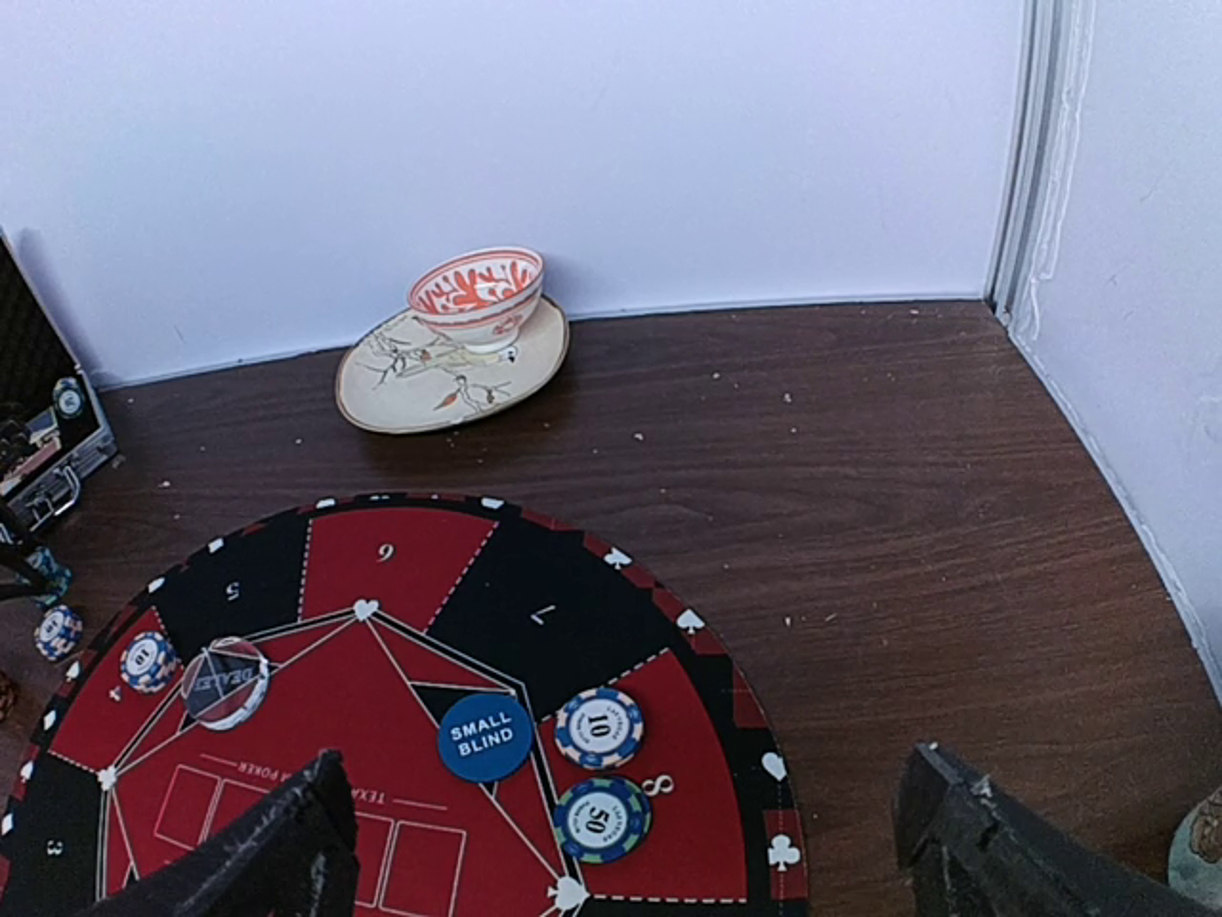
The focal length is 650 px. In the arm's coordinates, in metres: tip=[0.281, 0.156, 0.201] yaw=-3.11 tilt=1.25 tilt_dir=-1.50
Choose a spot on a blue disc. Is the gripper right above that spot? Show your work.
Blue disc: pixel (484, 736)
Going straight down, the gripper lands: below the image
Gap right in the image ≈ -0.094 m
Gap up in the image ≈ 0.092 m
Image right, in the arm's axes = (cos(yaw), sin(yaw)) = (cos(-3.11), sin(-3.11)) = (-1.000, -0.032)
Image up, in the arm's axes = (-sin(yaw), cos(yaw)) = (0.032, -1.000)
Move = gap right × image right + gap up × image up = -0.094 × (-1.000, -0.032) + 0.092 × (0.032, -1.000) = (0.097, -0.089) m
Goal = tip + move = (0.281, 0.156) + (0.097, -0.089) = (0.378, 0.067) m
Distance to move = √(0.097² + (-0.089)²) = 0.132 m
Lined up (within 0.02 m)? 0.132 ≥ 0.02, so no
